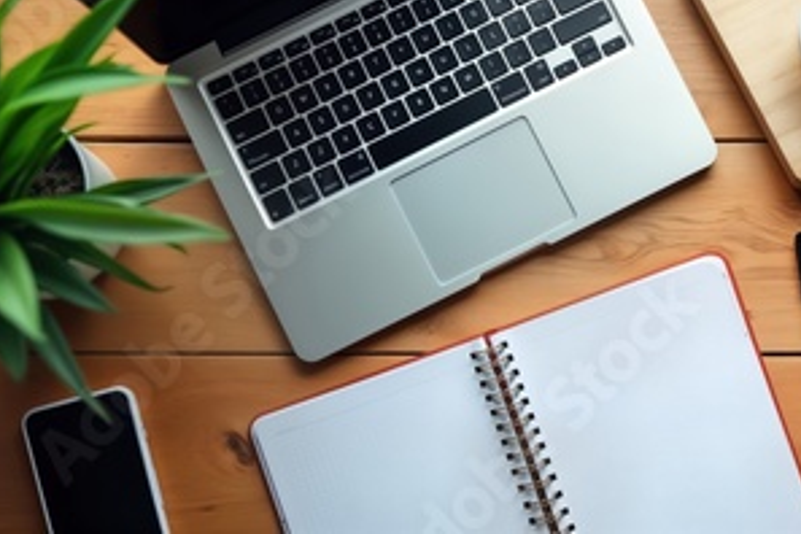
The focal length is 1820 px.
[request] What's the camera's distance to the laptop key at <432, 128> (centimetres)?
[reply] Approx. 117.5 cm.
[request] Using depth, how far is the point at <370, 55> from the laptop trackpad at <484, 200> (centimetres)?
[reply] Approx. 11.9 cm.
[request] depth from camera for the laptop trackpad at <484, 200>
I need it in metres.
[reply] Approx. 1.184 m.
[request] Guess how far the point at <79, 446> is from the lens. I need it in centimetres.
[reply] Approx. 115.9 cm.
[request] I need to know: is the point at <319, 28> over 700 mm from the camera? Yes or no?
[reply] Yes.
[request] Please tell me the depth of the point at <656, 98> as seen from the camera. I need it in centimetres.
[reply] Approx. 119.0 cm.
